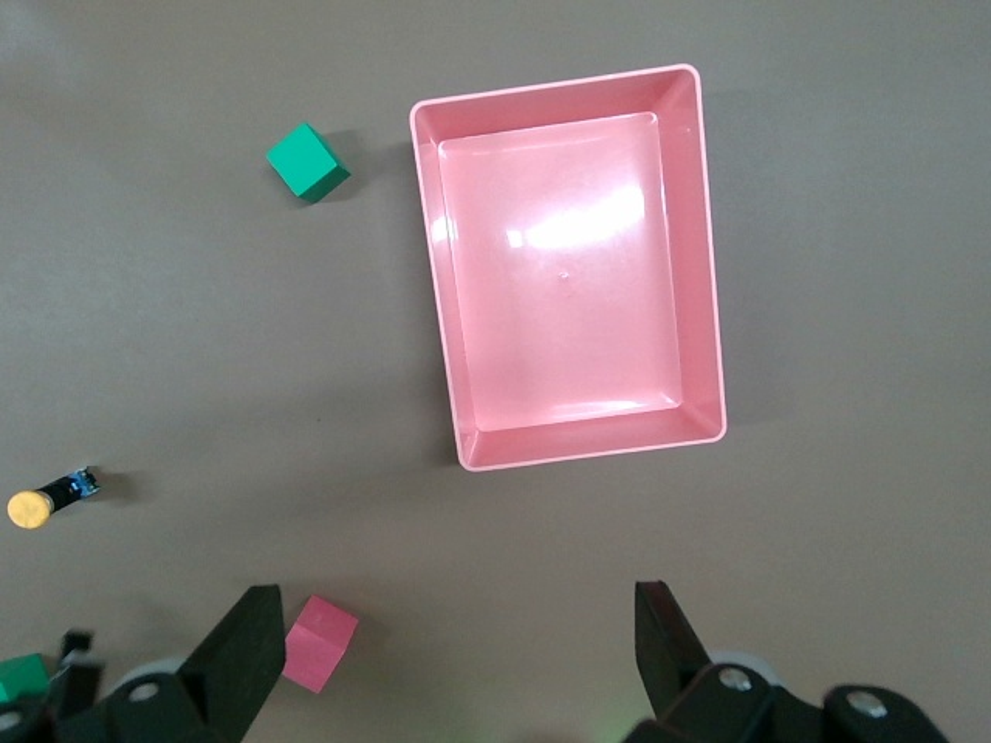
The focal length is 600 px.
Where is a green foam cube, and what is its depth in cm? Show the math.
Pixel: (301, 158)
Edges: (286, 138), (329, 192)
Apparent size = √((329 - 286)² + (192 - 138)²) = 69 px
True size ≈ 6.2 cm
Depth = focal length · true size / apparent size = 600 · 6.2 / 69 = 53.9 cm
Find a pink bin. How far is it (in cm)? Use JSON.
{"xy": [565, 189], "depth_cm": 59.8}
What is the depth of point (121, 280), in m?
0.62
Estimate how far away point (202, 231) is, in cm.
61.1
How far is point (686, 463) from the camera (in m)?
0.64
